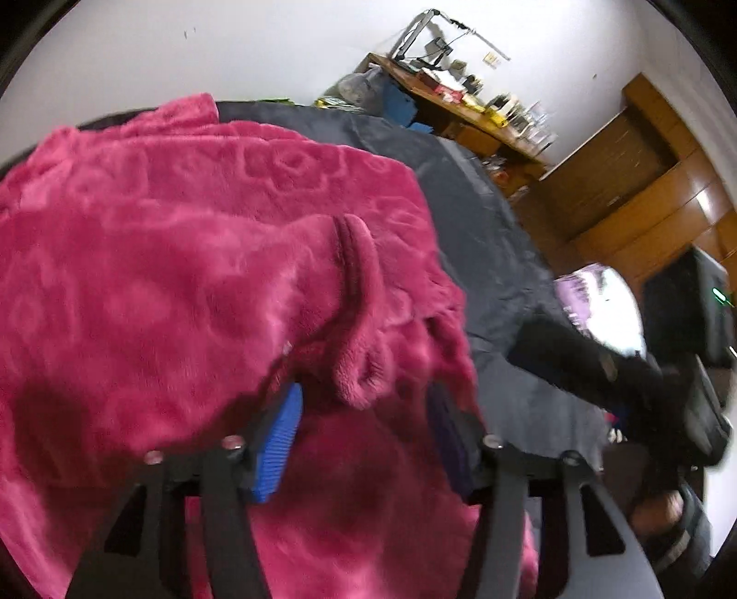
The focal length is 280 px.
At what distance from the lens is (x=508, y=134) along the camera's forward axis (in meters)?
1.519

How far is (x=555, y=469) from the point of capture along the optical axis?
0.064m

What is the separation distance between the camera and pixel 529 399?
28.1 centimetres

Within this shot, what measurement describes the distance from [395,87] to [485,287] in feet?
4.394

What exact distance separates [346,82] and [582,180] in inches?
133.85

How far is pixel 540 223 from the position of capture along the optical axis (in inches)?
104.08

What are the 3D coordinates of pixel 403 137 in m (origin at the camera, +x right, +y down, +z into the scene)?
(0.063, -0.286, 0.403)

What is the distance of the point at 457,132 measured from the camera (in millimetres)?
1198

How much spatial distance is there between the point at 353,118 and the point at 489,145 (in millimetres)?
1401

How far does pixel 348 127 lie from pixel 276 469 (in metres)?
0.416

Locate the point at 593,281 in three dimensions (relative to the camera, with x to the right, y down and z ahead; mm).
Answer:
(1290, -167, 1218)

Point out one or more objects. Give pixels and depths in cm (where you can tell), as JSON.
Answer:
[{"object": "magenta fleece garment", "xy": [184, 286]}, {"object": "cluttered wooden desk", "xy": [461, 106], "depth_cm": 120.4}, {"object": "dark grey bed cover", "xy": [470, 216], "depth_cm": 38.1}]

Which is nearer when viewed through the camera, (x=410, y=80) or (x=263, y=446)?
(x=263, y=446)

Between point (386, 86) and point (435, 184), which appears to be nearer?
point (435, 184)

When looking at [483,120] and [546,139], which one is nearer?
[483,120]

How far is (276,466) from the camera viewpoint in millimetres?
79

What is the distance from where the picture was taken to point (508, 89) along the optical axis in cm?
145.5

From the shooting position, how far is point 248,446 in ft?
0.249
